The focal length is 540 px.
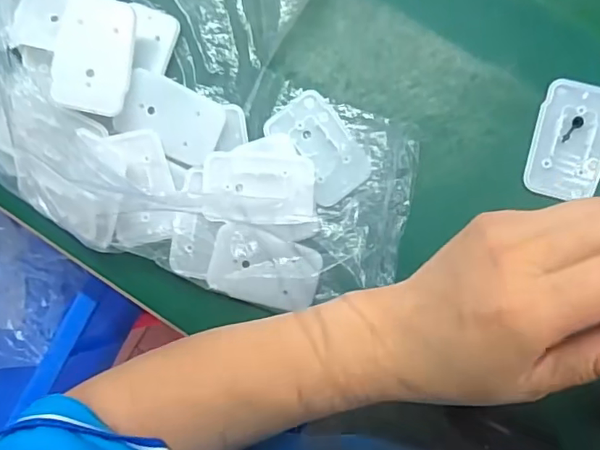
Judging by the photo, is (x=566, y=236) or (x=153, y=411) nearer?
(x=566, y=236)

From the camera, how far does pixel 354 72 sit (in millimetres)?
355

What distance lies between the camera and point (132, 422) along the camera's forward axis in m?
0.271

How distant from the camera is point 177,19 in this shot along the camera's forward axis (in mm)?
372

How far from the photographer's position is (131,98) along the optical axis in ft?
1.168

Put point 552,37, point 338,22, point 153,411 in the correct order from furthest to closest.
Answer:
point 338,22, point 552,37, point 153,411

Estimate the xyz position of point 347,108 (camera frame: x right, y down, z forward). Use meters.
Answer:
(0.032, -0.073, 0.352)

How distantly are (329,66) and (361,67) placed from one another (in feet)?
0.069

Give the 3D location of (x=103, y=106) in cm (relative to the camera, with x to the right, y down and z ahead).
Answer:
(-12.1, -7.2, 35.0)

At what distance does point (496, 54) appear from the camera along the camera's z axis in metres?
0.335

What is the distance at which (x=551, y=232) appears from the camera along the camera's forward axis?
0.582ft

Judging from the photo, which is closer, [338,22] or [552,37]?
[552,37]

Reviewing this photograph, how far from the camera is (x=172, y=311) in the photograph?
1.158 feet

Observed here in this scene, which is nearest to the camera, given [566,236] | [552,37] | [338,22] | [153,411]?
[566,236]

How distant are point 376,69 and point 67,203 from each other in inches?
8.49

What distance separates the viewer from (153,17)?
0.369 meters

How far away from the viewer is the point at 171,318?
35.3 centimetres

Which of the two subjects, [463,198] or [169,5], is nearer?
[463,198]

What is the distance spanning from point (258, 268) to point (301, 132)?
0.091m

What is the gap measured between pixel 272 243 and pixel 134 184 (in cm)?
9.5

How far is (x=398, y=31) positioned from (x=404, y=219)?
0.120 m

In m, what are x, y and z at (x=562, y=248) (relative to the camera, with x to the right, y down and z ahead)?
(0.086, 0.008, 0.171)

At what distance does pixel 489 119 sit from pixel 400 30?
3.18 inches
